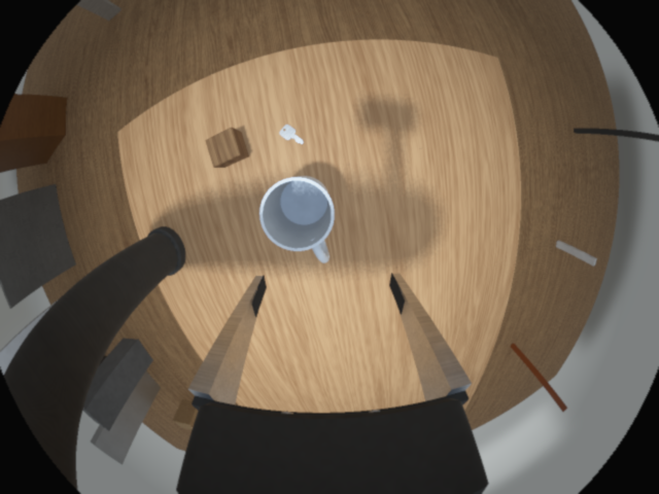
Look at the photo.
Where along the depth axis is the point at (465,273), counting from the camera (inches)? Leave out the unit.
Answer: 14.4
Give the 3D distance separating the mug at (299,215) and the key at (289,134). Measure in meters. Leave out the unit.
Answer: 0.120
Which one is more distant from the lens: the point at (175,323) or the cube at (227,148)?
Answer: point at (175,323)
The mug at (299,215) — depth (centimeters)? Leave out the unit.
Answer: 31.4
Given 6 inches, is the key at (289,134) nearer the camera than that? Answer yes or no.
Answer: no
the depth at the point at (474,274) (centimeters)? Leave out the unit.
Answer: 36.9
